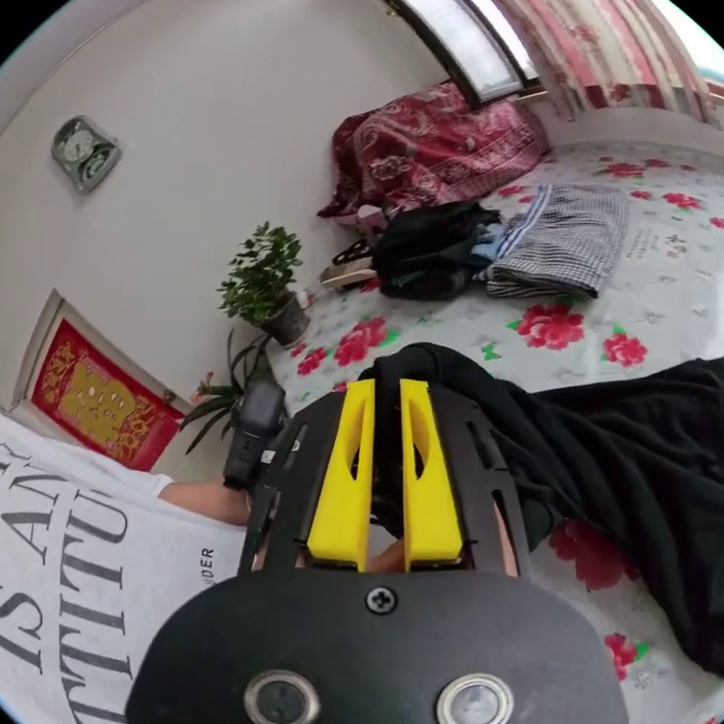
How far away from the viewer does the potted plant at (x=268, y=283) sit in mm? 1042
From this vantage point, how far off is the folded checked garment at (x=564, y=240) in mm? 520
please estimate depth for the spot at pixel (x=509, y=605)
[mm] 35
